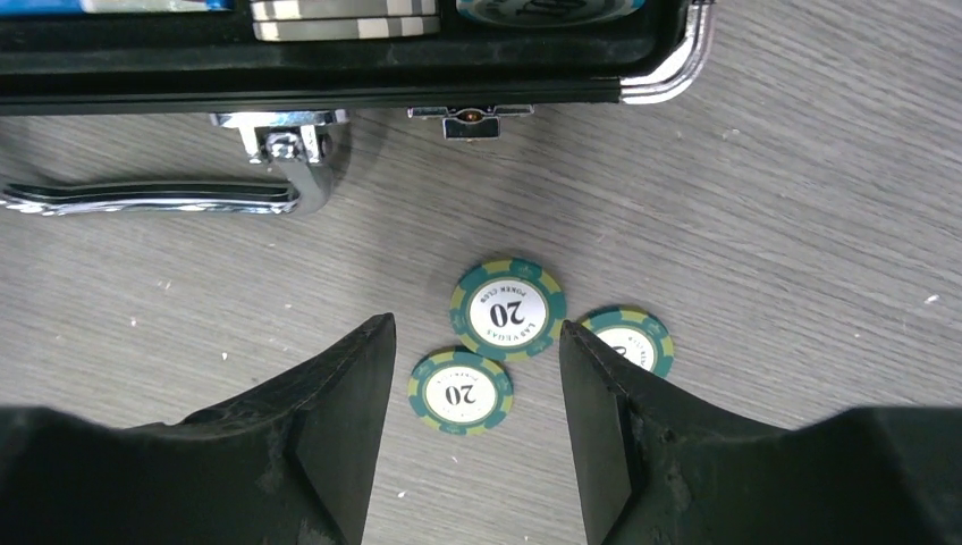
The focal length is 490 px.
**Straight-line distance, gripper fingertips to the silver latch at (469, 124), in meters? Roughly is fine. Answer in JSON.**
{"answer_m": 0.06}

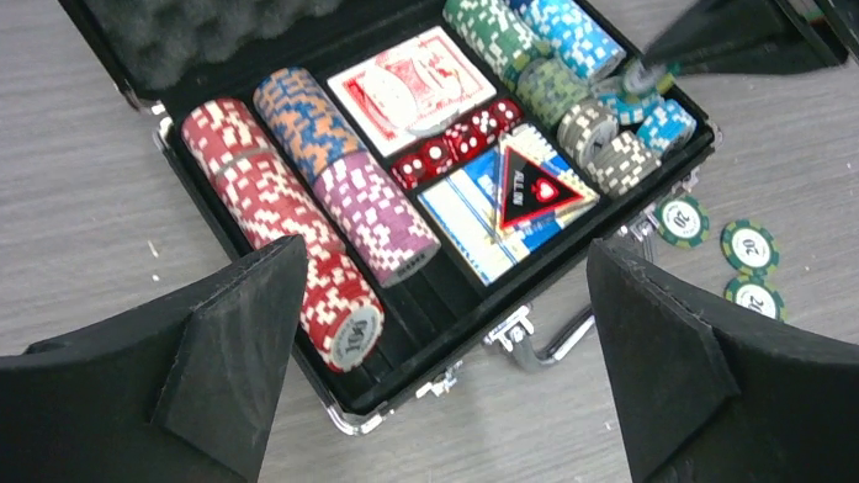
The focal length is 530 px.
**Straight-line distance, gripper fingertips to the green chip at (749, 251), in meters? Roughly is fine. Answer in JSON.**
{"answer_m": 0.29}

